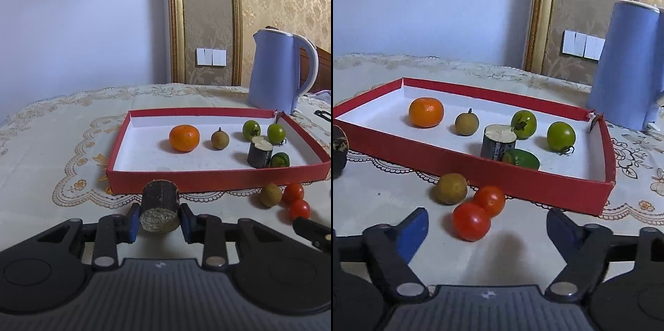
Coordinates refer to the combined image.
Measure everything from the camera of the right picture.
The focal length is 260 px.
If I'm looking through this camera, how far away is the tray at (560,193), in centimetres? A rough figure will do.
About 21cm.
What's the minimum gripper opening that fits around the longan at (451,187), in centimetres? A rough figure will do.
3cm wide.
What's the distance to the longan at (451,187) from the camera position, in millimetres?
About 202mm from the camera.
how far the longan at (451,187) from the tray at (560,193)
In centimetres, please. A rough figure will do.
Around 9cm, point to point.
